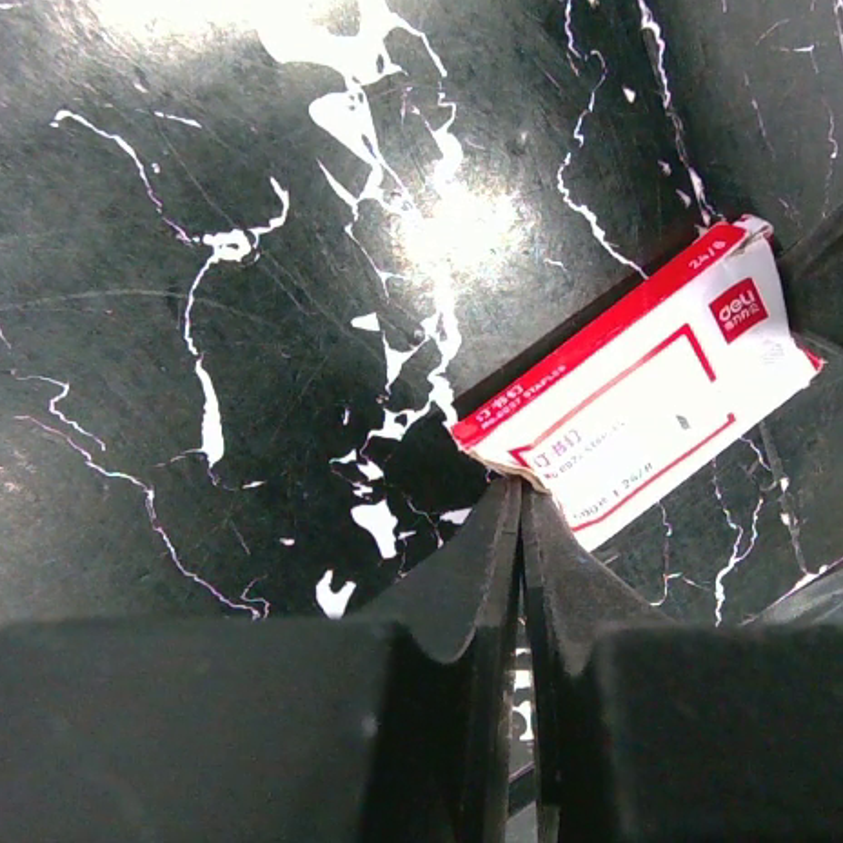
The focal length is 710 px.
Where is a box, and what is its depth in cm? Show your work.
Position in the image: (642, 398)
Edge pixels: (532, 482), (780, 291)
Size in pixels = sqrt((780 - 532)^2 + (482 - 291)^2) = 313 px
True size ≈ 6.1 cm
Depth = focal length * true size / size in pixels = 710 * 6.1 / 313 = 13.8 cm
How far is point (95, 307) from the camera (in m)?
0.111
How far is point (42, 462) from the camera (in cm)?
11.7
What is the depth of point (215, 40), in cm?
10.3
